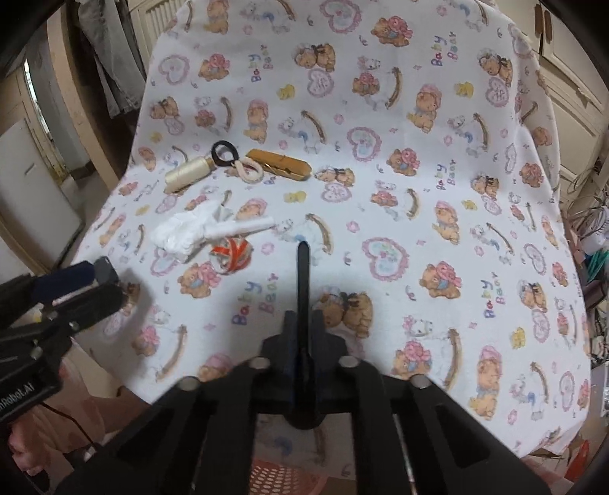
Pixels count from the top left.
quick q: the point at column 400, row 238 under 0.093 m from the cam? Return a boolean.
False
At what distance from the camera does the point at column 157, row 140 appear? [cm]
Approximately 21.9 cm.
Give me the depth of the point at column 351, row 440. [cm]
It's 8.8 cm away.
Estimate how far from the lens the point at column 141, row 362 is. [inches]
The camera is 4.5 in from the point at column 141, row 362.
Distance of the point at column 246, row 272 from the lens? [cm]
Roughly 15.2 cm from the viewpoint.
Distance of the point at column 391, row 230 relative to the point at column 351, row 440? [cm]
I'd say 14.1 cm.
